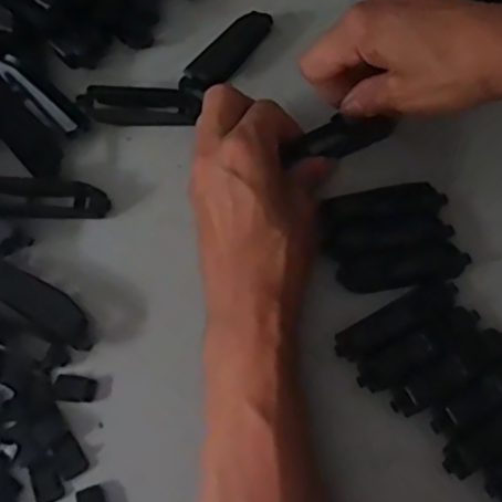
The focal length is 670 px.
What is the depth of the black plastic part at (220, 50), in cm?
42.0
